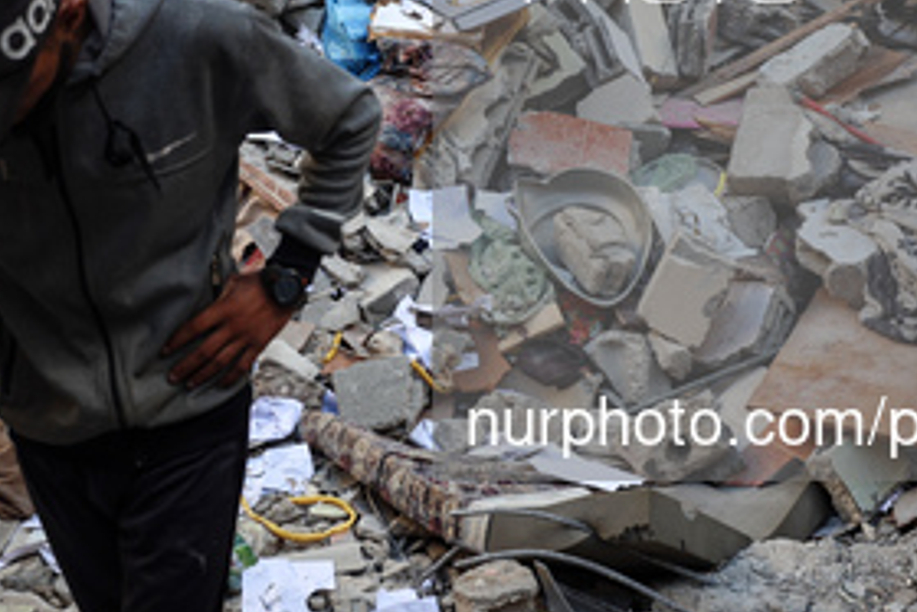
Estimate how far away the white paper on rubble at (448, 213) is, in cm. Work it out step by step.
Edge pixels: (408, 216), (474, 216)
True span ≈ 28.5 cm
Apparent span = 474 − 408 = 66 px
Focal length ≈ 1090 px
Depth = focal length × true span / apparent span = 1090 × 28.5 / 66 = 470.7 cm
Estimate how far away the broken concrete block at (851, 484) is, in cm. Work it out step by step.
Edge pixels: (816, 450), (869, 521)
True span ≈ 27.2 cm
Apparent span = √((869 − 816)² + (521 − 450)²) = 89 px
Depth = focal length × true span / apparent span = 1090 × 27.2 / 89 = 333.1 cm
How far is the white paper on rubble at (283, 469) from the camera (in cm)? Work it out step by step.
Edge pixels: (245, 472), (314, 472)
True span ≈ 21.7 cm
Apparent span = 314 − 245 = 69 px
Depth = focal length × true span / apparent span = 1090 × 21.7 / 69 = 342.8 cm
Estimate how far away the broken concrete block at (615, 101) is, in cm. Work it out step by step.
Edge pixels: (576, 105), (655, 105)
True span ≈ 38.0 cm
Apparent span = 655 − 576 = 79 px
Depth = focal length × true span / apparent span = 1090 × 38.0 / 79 = 524.3 cm
